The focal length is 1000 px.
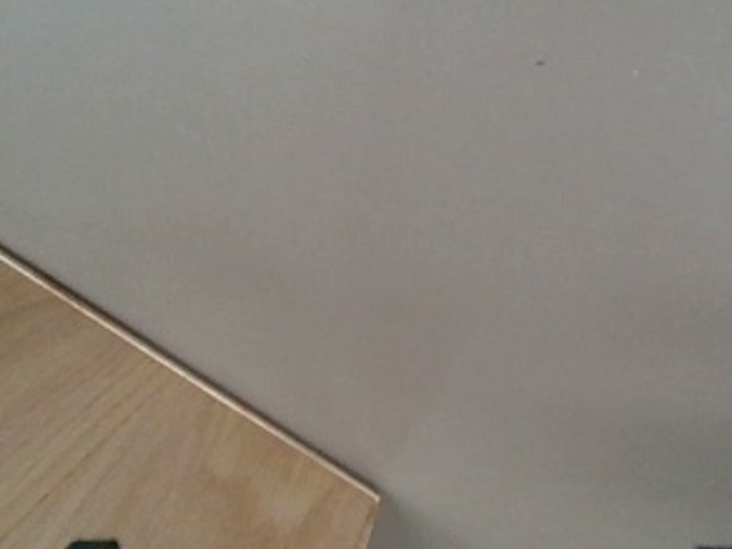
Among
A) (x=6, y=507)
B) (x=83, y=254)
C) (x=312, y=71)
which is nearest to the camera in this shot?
(x=6, y=507)

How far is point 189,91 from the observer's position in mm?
583

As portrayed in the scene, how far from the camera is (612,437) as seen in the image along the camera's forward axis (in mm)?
594

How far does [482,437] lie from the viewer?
2.011 feet

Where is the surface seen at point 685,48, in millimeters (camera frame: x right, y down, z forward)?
(172, -122, 515)

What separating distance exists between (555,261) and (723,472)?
16.5cm

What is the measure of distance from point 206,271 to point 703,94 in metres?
0.309

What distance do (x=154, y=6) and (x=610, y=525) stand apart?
41.0cm

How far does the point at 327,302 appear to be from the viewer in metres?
0.607

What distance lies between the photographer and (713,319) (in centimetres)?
55.7

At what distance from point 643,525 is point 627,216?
0.197 meters

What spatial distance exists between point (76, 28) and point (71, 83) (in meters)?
0.032

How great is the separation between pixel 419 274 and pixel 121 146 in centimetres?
19.0

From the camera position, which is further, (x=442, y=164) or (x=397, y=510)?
(x=397, y=510)

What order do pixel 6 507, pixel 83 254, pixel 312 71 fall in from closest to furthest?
pixel 6 507 → pixel 312 71 → pixel 83 254

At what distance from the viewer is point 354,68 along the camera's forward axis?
55.8cm

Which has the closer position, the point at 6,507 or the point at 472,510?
the point at 6,507

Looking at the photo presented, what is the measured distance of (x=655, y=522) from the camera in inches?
23.85

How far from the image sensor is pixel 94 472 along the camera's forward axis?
51.2cm

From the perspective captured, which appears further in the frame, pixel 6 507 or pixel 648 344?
pixel 648 344

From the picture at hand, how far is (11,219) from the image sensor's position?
632 mm

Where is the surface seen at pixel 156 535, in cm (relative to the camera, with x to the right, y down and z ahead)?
(-9.7, 12.3, 49.9)

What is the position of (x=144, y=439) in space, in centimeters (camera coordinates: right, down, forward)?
(-11.7, 8.7, 55.9)
